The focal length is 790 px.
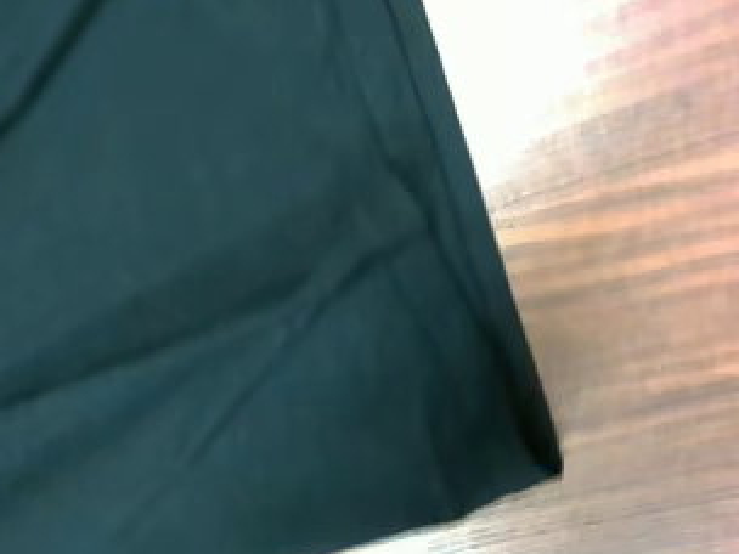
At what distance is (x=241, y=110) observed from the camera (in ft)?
0.925

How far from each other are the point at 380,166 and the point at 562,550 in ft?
0.499

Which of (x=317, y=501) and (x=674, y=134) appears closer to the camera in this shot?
(x=674, y=134)

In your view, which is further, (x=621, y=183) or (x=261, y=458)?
(x=261, y=458)

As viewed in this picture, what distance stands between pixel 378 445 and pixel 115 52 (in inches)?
6.86

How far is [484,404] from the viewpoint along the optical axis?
28.6cm

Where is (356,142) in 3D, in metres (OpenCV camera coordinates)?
(-0.006, -0.047, 0.279)

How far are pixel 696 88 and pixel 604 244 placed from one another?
5.5cm

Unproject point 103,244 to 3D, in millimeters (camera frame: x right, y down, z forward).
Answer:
(-102, -13, 294)

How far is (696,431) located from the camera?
11.01 inches

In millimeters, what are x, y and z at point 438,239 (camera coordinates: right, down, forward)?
(23, -13, 281)

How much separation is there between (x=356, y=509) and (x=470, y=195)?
12.3 cm

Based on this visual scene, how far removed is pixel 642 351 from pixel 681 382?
0.017m

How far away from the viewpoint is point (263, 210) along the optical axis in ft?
0.937

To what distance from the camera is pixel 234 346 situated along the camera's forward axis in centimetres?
29.3

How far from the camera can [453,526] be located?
293 millimetres

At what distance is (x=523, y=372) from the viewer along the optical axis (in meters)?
0.283

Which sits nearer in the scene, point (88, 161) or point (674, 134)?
point (674, 134)

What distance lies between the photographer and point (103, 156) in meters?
0.289

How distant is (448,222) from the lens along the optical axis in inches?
11.02

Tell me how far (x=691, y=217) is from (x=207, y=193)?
164mm
